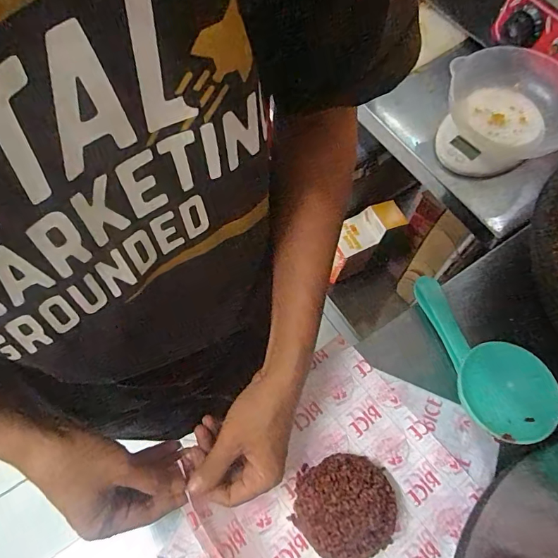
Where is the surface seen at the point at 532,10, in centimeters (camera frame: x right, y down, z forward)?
(34.3, -36.1, 57.8)

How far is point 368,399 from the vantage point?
1.458 feet

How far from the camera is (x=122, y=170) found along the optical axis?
0.230m

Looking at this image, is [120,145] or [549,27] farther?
[549,27]

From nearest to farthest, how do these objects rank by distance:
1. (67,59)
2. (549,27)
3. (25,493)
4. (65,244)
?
(67,59)
(65,244)
(549,27)
(25,493)

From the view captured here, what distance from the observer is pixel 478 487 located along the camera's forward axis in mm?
406

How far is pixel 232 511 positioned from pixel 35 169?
329mm

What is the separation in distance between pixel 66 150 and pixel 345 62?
20.2 cm

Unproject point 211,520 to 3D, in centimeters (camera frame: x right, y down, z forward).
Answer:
(-5.9, 21.3, 35.6)

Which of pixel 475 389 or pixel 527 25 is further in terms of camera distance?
pixel 527 25

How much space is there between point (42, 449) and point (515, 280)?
1.726ft

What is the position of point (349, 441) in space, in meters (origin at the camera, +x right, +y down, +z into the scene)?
(0.074, 0.169, 0.424)

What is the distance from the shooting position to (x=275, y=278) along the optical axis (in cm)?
38.2

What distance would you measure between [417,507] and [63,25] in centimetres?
45.4

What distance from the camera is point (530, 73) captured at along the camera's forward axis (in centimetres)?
58.6

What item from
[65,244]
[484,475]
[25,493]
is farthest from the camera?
[25,493]

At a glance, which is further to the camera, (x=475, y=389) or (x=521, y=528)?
(x=475, y=389)

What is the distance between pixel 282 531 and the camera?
0.385m

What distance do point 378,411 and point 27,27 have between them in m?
0.418

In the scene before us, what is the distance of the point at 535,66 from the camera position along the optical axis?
582mm

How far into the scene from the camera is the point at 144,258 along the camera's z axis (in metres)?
0.278

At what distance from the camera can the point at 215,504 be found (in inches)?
14.51

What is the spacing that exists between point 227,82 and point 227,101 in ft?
0.035
